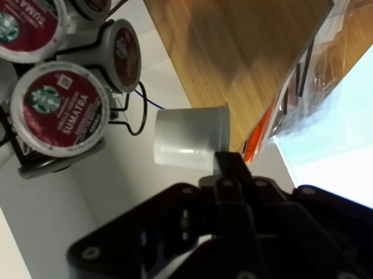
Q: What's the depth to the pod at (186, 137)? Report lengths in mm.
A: Approximately 178 mm.
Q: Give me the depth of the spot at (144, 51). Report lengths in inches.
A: About 35.6 in from the camera.
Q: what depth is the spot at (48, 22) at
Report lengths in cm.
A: Its depth is about 15.5 cm.
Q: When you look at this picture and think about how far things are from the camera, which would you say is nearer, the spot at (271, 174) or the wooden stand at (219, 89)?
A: The wooden stand at (219, 89) is the nearer one.
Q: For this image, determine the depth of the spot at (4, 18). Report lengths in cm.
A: I'd estimate 14.6 cm.
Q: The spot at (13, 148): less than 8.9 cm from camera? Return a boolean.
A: false
